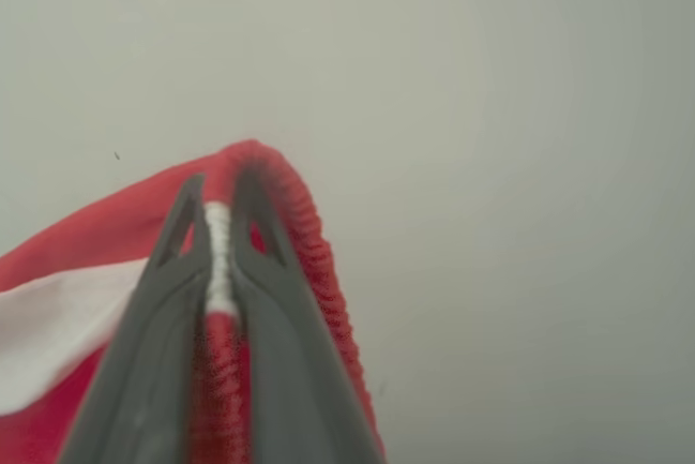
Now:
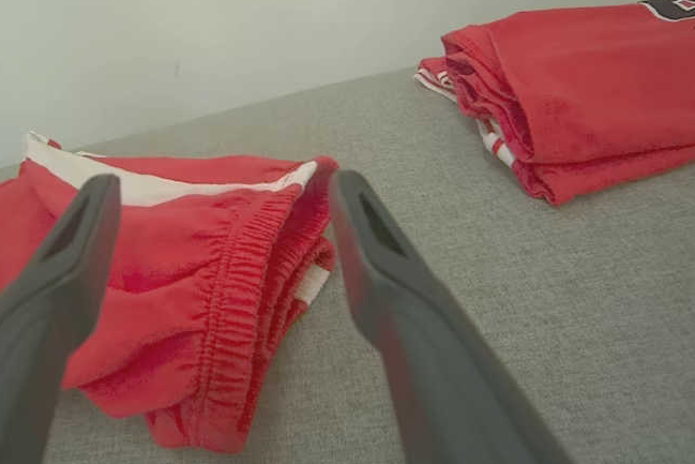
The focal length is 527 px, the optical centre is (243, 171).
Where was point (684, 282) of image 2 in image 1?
out of view
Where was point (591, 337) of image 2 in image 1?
out of view
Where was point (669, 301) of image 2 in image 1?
out of view
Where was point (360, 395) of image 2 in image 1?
out of view
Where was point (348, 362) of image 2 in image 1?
out of view
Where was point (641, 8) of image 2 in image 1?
out of view
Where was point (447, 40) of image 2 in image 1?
out of view
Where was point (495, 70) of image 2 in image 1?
out of view
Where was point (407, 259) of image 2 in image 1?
on the gripper
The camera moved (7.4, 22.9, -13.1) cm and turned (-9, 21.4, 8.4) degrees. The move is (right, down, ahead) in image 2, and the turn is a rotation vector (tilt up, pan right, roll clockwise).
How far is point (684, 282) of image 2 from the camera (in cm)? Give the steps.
In image 1: out of view, so can't triangulate
Estimated depth ≈ 20.4 cm
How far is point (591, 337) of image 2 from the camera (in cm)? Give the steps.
In image 1: out of view, so can't triangulate
Estimated depth ≈ 19.5 cm
